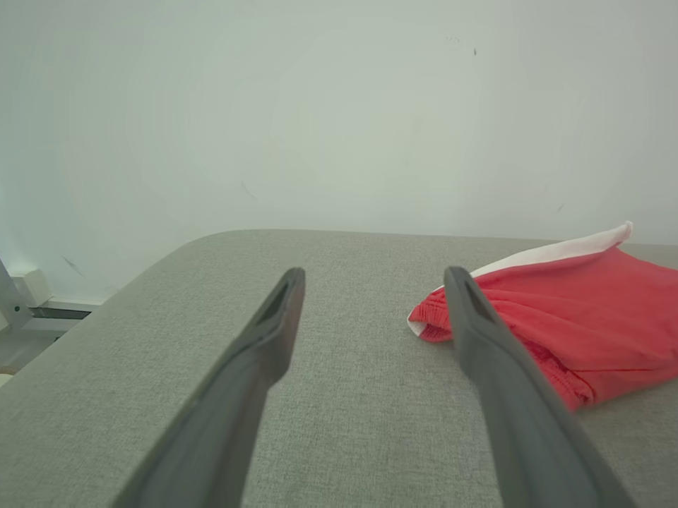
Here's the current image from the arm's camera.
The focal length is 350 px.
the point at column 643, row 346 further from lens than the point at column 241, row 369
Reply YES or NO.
YES
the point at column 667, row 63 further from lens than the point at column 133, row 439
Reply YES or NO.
YES
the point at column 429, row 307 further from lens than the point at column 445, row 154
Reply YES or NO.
NO
